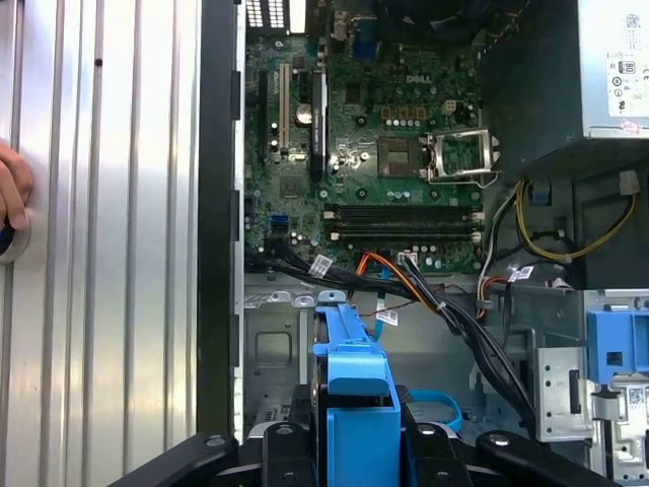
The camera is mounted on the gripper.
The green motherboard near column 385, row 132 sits 41.2 centimetres from the camera.
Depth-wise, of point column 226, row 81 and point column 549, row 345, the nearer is point column 226, row 81.
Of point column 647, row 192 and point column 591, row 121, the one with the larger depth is point column 647, row 192.
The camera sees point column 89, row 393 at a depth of 39.5 centimetres.
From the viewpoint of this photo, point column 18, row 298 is 39.5 centimetres away.
